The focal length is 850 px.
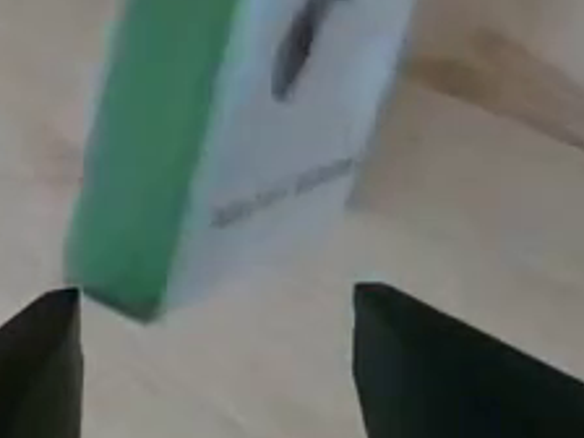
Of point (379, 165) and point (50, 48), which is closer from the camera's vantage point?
point (379, 165)

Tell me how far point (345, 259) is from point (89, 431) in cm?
8.5

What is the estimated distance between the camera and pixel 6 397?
0.072 m

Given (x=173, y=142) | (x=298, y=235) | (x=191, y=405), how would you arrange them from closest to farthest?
(x=173, y=142) → (x=298, y=235) → (x=191, y=405)

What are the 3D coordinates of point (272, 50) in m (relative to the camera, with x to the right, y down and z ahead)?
(-0.003, -0.024, 0.121)

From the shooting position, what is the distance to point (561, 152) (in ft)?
0.517

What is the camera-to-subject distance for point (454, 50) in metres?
0.163

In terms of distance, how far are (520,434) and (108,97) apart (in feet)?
0.238

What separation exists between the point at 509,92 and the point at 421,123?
17 millimetres

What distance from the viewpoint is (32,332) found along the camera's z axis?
0.290 feet

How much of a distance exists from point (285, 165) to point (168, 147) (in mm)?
29

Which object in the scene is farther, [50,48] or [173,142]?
[50,48]

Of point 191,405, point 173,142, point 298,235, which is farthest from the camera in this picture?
point 191,405

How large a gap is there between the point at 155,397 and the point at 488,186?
3.63 inches

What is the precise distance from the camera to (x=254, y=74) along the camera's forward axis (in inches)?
4.69

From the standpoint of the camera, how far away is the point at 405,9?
162 mm

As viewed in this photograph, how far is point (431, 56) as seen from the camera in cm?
16.5

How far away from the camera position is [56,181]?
0.208 metres

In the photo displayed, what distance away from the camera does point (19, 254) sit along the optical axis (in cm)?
21.6

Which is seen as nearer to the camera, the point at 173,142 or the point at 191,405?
the point at 173,142

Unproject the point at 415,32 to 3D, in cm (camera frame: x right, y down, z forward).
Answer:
(2.3, -3.6, 16.5)

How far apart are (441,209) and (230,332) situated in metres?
0.055

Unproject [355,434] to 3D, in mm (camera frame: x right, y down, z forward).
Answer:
(12, 44, 182)
